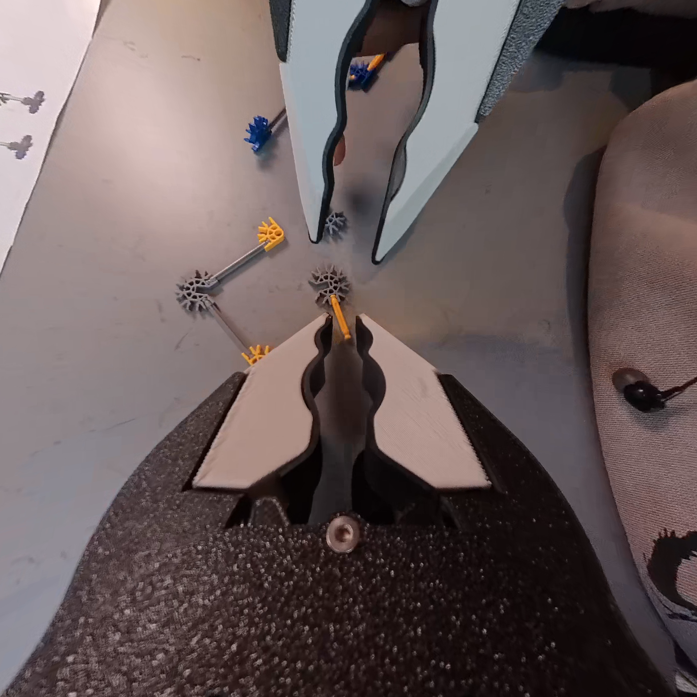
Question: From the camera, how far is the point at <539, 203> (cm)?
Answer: About 18.6cm.

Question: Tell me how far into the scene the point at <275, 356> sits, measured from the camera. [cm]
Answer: About 10.4cm.

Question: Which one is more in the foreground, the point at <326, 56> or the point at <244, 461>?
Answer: The point at <244, 461>.

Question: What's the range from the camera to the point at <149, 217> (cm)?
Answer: About 16.2cm.

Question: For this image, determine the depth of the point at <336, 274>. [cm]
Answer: About 16.5cm.

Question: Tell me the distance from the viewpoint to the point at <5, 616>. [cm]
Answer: About 12.1cm.

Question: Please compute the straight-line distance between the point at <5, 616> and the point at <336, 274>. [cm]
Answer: About 20.9cm.

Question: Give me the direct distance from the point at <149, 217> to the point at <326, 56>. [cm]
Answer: About 12.2cm.

